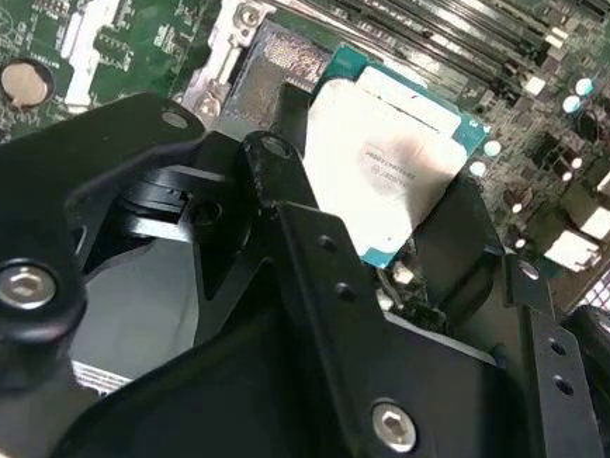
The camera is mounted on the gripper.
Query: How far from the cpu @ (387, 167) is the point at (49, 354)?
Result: 10.1 centimetres
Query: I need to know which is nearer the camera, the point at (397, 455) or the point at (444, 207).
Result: the point at (397, 455)
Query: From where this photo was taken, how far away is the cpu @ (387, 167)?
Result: 14.7 centimetres
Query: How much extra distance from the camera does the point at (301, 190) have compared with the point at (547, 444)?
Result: 3.1 centimetres
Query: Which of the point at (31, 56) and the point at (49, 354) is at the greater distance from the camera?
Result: the point at (31, 56)
